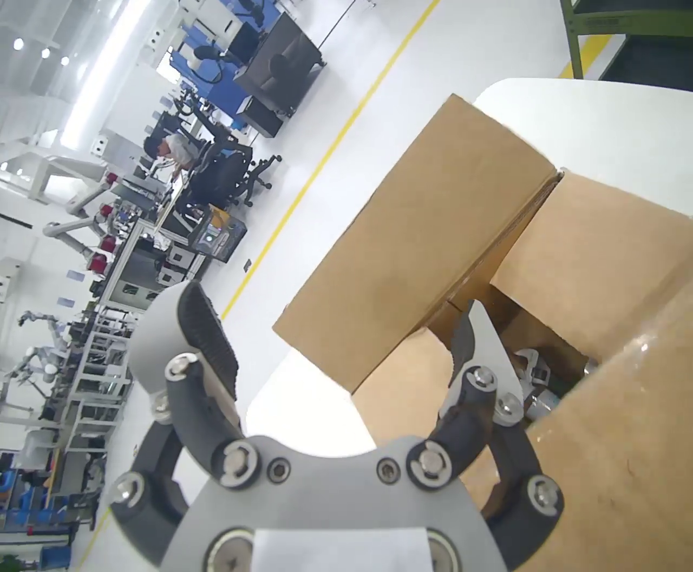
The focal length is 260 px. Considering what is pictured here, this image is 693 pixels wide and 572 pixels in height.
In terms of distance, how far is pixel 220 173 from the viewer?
2.737 m

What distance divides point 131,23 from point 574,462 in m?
7.582

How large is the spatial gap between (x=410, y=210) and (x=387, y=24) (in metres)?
3.127

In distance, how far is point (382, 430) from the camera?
24.6 centimetres

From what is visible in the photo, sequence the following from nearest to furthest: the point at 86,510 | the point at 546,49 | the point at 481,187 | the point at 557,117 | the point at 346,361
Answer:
the point at 481,187 → the point at 346,361 → the point at 557,117 → the point at 546,49 → the point at 86,510

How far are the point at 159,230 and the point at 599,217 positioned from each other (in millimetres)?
3344

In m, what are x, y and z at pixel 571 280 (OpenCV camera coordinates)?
(0.185, -0.006, 0.195)

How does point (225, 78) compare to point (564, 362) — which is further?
point (225, 78)

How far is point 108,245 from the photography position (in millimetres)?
3271

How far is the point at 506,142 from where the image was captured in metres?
0.230

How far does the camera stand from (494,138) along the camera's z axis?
233 mm

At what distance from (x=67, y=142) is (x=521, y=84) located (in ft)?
25.827

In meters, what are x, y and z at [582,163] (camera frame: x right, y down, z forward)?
(0.352, -0.179, 0.345)

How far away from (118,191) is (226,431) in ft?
10.894

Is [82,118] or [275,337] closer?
[275,337]

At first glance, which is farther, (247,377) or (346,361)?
(247,377)

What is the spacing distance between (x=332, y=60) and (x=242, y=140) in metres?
1.922

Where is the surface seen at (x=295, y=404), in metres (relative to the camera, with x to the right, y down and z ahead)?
(-0.094, 0.261, 0.577)

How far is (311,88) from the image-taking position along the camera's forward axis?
2.991 m

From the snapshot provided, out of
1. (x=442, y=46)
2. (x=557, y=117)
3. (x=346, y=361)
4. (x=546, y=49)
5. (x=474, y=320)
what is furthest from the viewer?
(x=442, y=46)

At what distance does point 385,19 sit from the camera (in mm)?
2315

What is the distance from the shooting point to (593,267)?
0.181 metres

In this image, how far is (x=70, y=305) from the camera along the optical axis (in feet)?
14.562
